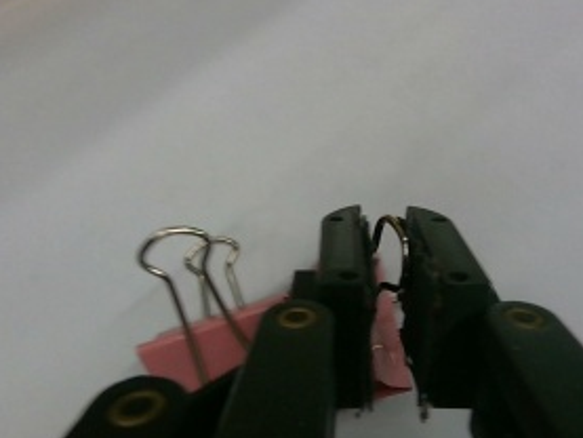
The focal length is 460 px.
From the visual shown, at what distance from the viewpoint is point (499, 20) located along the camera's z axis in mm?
182

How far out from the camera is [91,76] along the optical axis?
0.206 m

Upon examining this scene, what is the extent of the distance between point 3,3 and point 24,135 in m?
0.087

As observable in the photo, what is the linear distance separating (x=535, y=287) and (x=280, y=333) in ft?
0.329

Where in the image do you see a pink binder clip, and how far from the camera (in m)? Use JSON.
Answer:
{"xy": [200, 344], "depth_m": 0.107}

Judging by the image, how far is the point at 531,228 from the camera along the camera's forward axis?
0.466 feet

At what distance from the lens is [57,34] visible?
222 mm

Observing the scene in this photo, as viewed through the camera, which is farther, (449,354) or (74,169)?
(74,169)

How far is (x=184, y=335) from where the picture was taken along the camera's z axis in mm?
108

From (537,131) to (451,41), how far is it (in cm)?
5.3

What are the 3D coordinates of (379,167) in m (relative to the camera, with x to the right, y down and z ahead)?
(0.032, -0.018, 0.162)

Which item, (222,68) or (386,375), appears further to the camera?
(222,68)

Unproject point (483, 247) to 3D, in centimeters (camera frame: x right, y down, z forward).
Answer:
(6.2, 0.9, 14.2)

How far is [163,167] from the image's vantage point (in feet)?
0.585

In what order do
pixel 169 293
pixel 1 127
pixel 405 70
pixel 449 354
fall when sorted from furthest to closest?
pixel 1 127, pixel 405 70, pixel 169 293, pixel 449 354

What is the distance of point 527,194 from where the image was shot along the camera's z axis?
14.7cm

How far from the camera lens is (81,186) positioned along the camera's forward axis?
0.181 metres

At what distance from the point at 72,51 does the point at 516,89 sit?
190 mm
